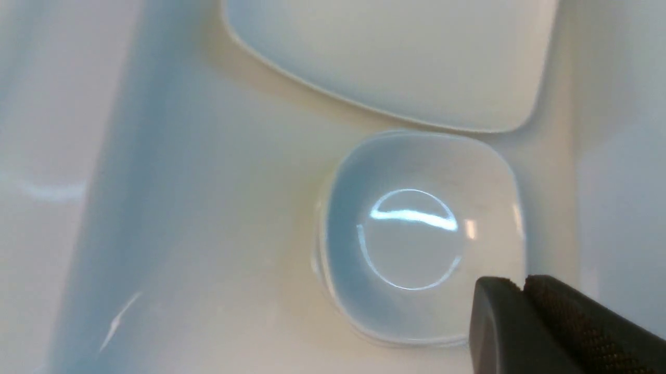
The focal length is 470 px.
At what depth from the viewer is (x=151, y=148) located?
29.9cm

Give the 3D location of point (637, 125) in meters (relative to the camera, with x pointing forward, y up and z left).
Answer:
(0.317, 0.045, -0.203)

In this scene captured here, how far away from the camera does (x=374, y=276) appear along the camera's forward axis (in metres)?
0.29

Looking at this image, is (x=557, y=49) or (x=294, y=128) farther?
(x=557, y=49)

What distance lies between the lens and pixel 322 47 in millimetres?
336

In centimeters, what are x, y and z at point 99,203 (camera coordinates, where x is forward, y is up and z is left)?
(28.4, -0.7, 14.2)

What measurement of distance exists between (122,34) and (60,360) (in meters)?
0.20

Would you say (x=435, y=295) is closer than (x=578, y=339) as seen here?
No

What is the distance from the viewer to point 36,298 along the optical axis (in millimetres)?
264

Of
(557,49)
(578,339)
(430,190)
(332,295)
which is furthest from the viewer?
(557,49)

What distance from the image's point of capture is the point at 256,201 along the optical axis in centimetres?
30.3

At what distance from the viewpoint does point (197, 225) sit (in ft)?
0.96

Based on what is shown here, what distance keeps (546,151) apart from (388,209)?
0.14 m

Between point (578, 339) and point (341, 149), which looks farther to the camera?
point (341, 149)

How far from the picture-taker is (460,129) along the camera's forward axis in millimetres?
337

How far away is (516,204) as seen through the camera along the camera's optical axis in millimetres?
302

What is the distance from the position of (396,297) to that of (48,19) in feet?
0.94

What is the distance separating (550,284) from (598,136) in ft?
0.94

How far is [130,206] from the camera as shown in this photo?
11.31 inches

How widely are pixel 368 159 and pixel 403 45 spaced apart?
0.11 metres

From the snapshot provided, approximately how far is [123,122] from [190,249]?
9.3 cm

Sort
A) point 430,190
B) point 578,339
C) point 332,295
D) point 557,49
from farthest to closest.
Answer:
point 557,49, point 430,190, point 332,295, point 578,339

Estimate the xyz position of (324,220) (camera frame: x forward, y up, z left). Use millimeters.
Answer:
(275, -16, 6)
